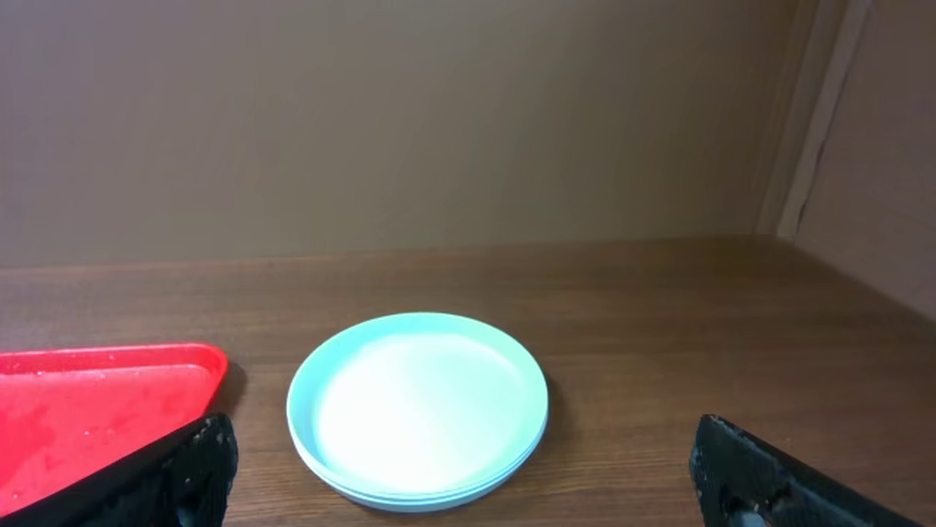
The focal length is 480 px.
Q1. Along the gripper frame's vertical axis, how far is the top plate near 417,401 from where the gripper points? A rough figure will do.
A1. Go 17 centimetres down.

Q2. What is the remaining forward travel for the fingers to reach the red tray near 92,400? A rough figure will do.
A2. Approximately 21 centimetres.

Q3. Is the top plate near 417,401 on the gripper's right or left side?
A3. Confirmed: left.

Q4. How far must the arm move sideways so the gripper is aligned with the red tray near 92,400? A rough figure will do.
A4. Just about 29 centimetres to the left.

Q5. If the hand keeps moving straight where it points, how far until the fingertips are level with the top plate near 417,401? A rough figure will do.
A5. 21 centimetres.

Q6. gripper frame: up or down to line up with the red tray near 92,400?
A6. Move the gripper down.

